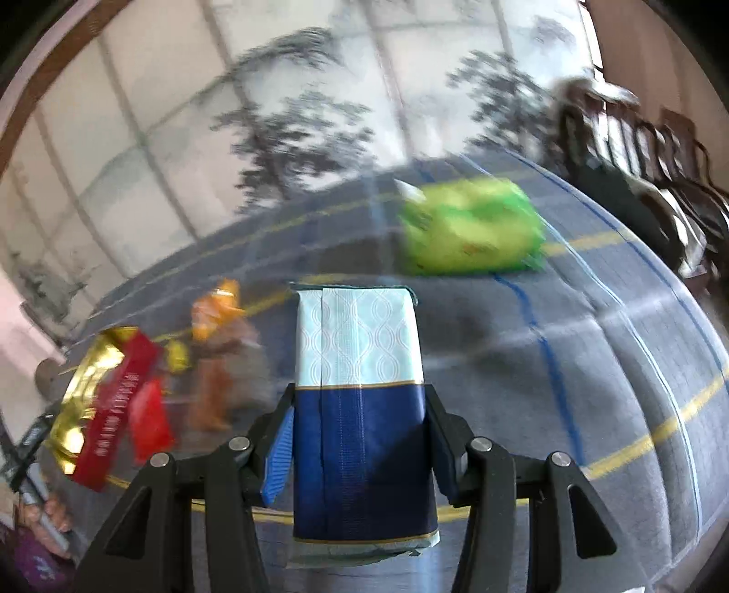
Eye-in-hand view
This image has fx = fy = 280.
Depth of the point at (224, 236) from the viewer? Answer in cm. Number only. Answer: 53.1
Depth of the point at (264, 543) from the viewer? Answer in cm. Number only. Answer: 13.3
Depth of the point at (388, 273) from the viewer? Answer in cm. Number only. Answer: 29.0
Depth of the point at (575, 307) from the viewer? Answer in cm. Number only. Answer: 18.0
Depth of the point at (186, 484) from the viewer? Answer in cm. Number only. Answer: 5.9
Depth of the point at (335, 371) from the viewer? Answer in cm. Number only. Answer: 10.5
